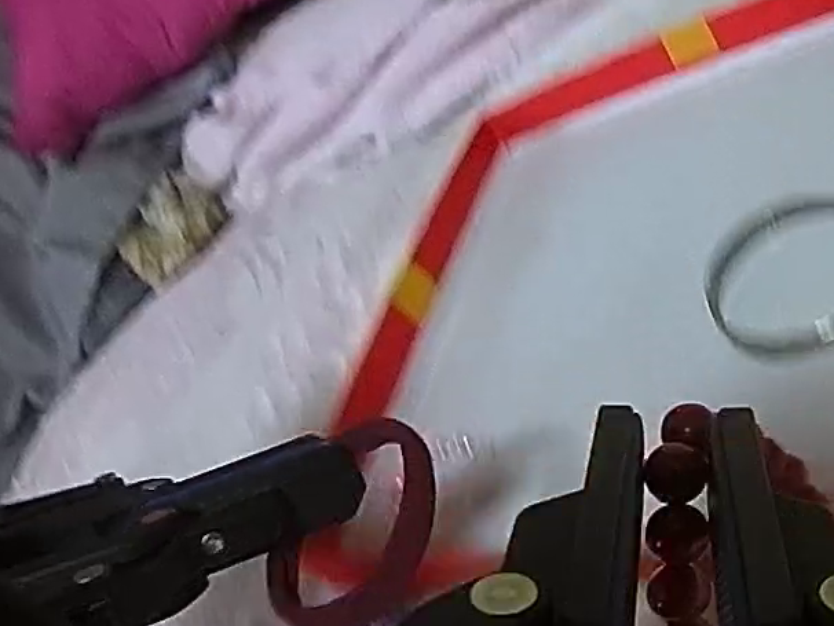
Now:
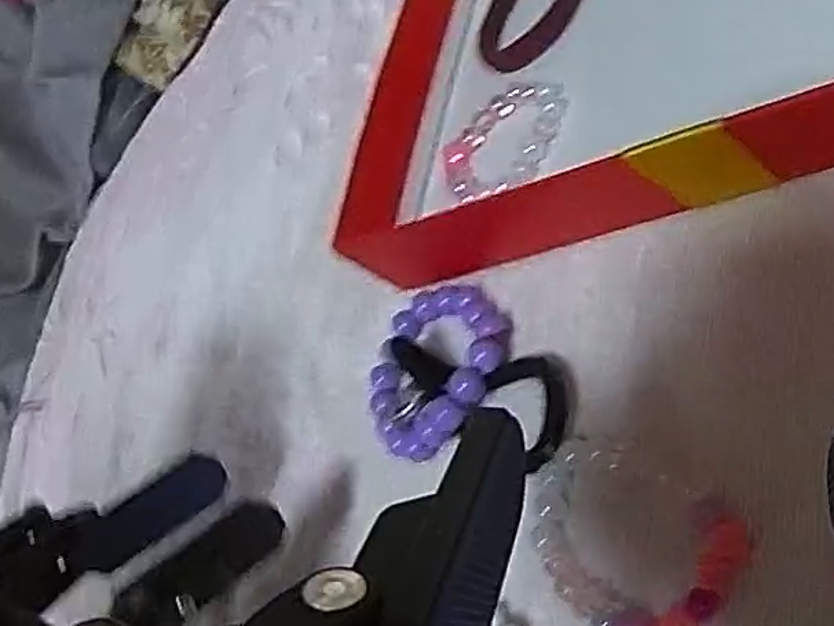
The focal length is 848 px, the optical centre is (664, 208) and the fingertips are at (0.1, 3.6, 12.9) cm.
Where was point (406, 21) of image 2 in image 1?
[382, 324]
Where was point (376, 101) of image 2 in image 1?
[347, 397]
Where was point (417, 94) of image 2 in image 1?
[377, 408]
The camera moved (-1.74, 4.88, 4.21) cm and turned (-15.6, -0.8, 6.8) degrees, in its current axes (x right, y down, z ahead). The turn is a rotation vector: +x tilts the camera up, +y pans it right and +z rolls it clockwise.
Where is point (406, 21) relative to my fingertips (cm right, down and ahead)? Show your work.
Same point in image 1: (382, 324)
Lens distortion: too large to triangulate
Estimated depth ≈ 30.5 cm
Right of the camera ≈ -9.8 cm
Down from the camera ≈ -7.1 cm
From the fingertips = (right, down, depth) − fingertips = (-9.8, -7.1, 30.5) − (0.1, 3.6, 12.9) = (-9.9, -10.7, 17.6) cm
If I closed now, would that point be between the fingertips? no
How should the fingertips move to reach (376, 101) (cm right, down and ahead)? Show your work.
Same point in image 1: (347, 397)
Lens distortion: too large to triangulate
Estimated depth ≈ 28.4 cm
Right of the camera ≈ -10.1 cm
Down from the camera ≈ -3.8 cm
From the fingertips = (right, down, depth) − fingertips = (-10.1, -3.8, 28.4) − (0.1, 3.6, 12.9) = (-10.2, -7.4, 15.5) cm
If I closed now, would that point be between the fingertips? no
